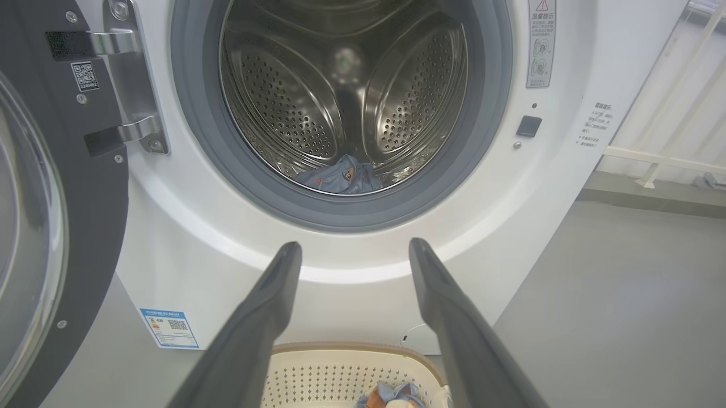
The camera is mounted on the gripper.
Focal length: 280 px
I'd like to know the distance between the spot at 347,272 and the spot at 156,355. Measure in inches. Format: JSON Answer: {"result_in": 15.6}
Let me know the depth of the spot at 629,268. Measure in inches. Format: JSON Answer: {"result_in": 35.4}
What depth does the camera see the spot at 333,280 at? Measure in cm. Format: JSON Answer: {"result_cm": 39.6}
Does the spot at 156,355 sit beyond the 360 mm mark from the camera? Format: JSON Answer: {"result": true}
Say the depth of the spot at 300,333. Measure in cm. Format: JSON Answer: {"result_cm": 46.1}
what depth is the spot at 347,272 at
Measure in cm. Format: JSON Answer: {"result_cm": 40.1}
